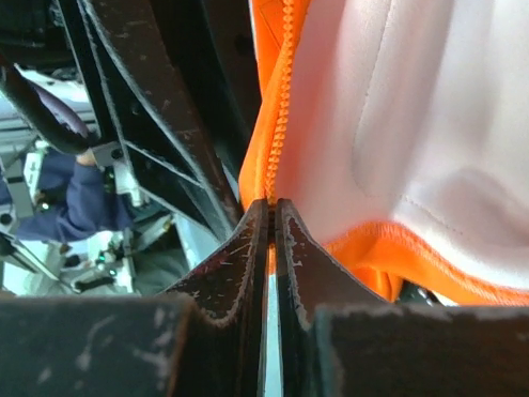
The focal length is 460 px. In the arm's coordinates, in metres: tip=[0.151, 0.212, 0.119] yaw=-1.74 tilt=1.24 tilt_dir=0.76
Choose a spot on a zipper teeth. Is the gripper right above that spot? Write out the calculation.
Zipper teeth: at (275, 158)
Going straight down, the gripper lands at: (442, 179)
Gap right in the image: about -0.008 m
Gap up in the image: about 0.014 m
Image right, in the arm's axes = (cos(yaw), sin(yaw)) = (cos(-1.74), sin(-1.74)) = (-0.168, -0.986)
Image up, in the arm's axes = (-sin(yaw), cos(yaw)) = (0.986, -0.168)
Move = gap right * image right + gap up * image up = -0.008 * (-0.168, -0.986) + 0.014 * (0.986, -0.168) = (0.015, 0.006) m
New position = tip + move = (0.151, 0.212) + (0.015, 0.006) = (0.166, 0.218) m
Distance to move = sqrt(0.015^2 + 0.006^2) = 0.016 m
Lined up (within 0.02 m)? 0.016 < 0.02, so yes
